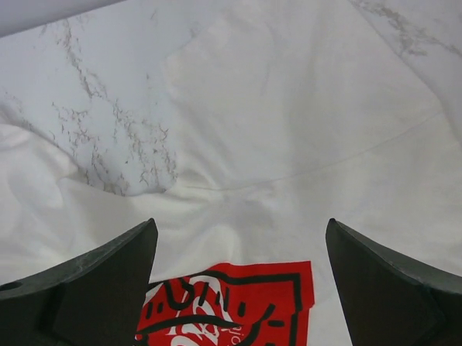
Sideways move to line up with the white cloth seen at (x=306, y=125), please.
right by 2.4 inches
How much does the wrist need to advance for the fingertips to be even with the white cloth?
5.7 inches
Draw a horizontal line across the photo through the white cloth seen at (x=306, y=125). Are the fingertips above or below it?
below
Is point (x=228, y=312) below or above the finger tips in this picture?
below
